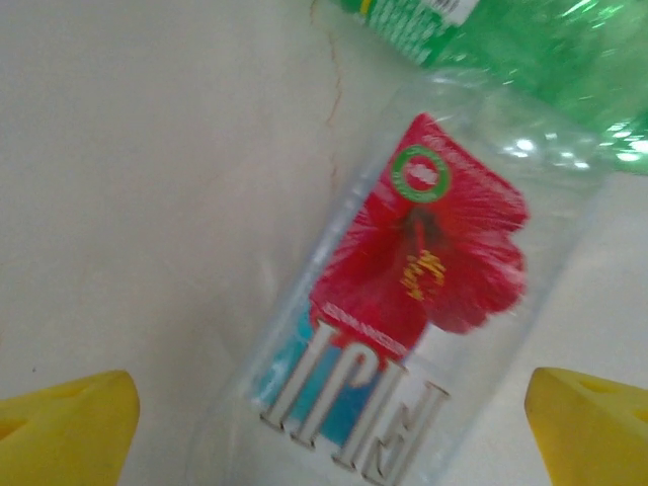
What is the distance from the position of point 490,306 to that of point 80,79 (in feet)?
0.458

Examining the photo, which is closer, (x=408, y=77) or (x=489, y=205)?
(x=489, y=205)

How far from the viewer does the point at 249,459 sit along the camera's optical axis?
8.9cm

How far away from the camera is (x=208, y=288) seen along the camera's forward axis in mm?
132

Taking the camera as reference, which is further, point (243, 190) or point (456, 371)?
point (243, 190)

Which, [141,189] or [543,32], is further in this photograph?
[141,189]

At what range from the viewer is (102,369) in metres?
0.129

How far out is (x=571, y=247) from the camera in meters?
0.143

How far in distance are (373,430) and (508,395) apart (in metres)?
0.078

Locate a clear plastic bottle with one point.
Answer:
(405, 344)

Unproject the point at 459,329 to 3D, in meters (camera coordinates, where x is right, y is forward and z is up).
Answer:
(0.030, 0.088, -0.019)

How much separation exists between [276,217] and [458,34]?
0.074 meters

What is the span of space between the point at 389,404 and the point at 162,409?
0.269ft

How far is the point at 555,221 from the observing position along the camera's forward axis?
0.143 metres

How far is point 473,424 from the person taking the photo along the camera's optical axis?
14.0 centimetres

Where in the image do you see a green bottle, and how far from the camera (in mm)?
[527,51], 99 mm

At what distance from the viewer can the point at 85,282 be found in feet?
0.420

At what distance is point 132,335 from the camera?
129 millimetres

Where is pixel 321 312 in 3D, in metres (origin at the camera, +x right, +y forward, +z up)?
(-0.001, 0.084, -0.015)
